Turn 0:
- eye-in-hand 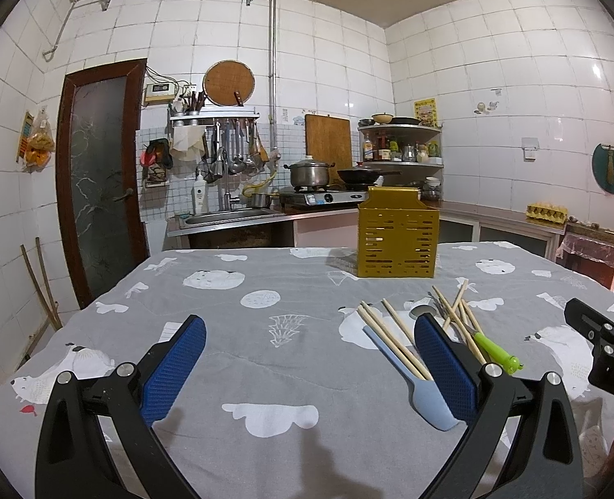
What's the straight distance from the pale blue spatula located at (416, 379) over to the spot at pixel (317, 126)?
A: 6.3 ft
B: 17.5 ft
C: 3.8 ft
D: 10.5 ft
A: 6.3 ft
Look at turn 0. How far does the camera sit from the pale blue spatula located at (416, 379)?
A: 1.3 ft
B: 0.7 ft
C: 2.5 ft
B: 0.7 ft
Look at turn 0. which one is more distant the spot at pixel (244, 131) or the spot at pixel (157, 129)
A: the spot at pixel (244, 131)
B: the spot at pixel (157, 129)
A: the spot at pixel (244, 131)
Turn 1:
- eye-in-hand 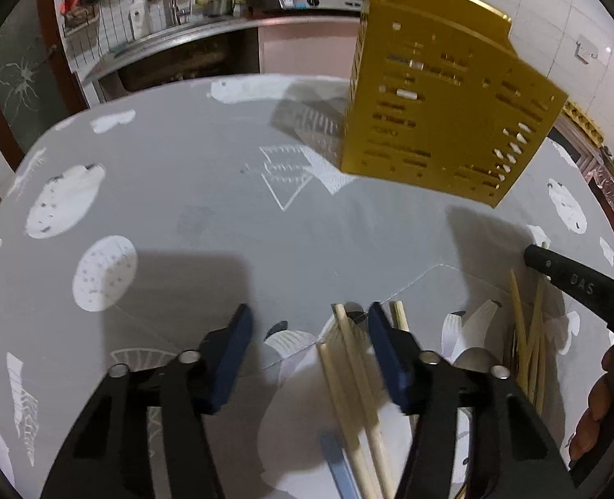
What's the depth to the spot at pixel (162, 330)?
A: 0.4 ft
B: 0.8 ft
A: 0.4 ft
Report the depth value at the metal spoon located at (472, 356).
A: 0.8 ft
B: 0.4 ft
B: 0.4 ft
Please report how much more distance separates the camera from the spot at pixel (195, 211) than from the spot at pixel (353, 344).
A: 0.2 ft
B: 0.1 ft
B: 0.1 ft
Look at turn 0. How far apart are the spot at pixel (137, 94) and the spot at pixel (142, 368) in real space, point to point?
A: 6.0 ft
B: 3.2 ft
A: 6.0 ft
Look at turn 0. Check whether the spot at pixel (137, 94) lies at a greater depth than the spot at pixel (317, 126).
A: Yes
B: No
B: No
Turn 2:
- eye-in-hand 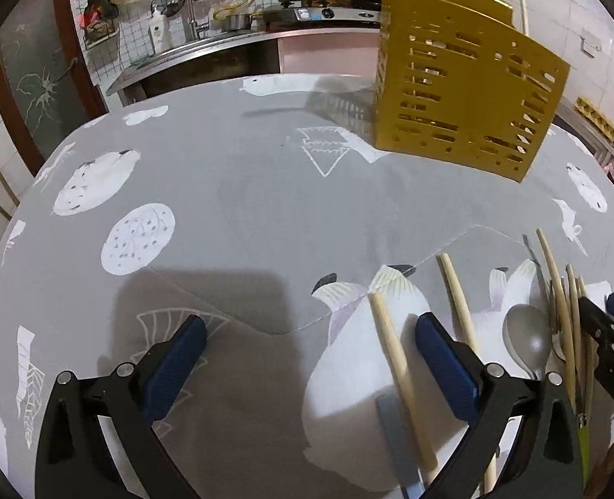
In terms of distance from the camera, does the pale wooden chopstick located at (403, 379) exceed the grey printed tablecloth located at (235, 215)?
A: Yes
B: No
B: No
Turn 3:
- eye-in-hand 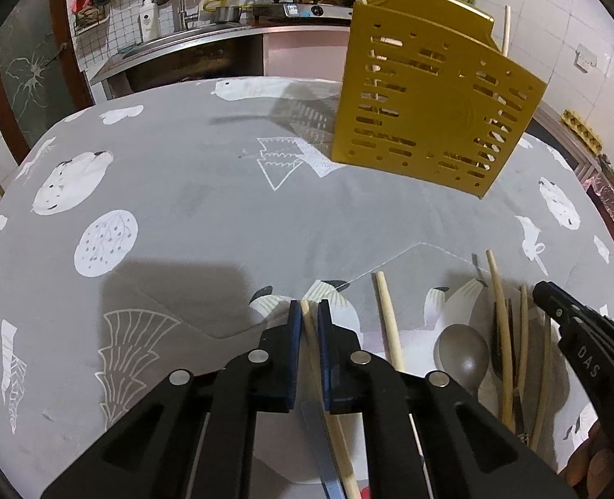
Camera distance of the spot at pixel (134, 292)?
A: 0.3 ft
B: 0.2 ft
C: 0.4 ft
C: 0.4 ft
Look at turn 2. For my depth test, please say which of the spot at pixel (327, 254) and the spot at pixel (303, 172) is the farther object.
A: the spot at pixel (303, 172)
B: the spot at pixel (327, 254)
A: the spot at pixel (303, 172)
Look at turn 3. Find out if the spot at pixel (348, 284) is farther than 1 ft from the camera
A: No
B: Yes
A: No
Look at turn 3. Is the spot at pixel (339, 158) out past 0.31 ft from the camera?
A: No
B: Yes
B: Yes
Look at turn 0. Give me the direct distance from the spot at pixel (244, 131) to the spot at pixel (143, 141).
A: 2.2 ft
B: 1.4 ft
A: 2.2 ft
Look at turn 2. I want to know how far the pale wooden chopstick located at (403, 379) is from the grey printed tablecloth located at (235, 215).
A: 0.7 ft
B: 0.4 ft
B: 0.4 ft
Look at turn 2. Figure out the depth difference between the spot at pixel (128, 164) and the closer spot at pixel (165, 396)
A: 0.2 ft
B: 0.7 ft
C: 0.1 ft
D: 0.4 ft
D: 0.4 ft
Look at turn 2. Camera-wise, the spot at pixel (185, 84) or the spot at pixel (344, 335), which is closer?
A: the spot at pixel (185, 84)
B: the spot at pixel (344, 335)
B: the spot at pixel (344, 335)
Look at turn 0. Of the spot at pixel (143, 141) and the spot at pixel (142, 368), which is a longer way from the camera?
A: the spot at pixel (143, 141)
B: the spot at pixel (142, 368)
A: the spot at pixel (143, 141)
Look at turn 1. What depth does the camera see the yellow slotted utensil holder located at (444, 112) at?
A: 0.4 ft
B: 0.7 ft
A: 0.4 ft
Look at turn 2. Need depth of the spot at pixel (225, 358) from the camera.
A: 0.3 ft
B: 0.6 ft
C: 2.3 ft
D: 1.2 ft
A: 0.3 ft
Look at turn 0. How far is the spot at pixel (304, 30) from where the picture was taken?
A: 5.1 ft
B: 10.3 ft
A: 5.1 ft
